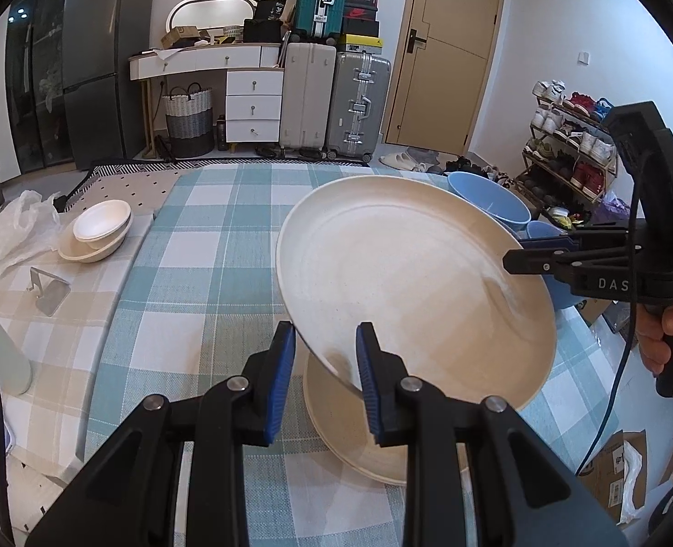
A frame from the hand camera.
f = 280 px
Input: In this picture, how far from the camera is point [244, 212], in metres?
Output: Depth: 0.519 m.
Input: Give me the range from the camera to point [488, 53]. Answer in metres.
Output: Close to 2.050 m.
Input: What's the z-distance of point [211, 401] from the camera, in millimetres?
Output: Looks like 69 mm.
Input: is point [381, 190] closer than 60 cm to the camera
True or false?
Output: true
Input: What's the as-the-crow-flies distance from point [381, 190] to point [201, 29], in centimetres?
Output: It comes to 248.2 cm.
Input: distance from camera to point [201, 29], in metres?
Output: Somewhere near 1.415 m.
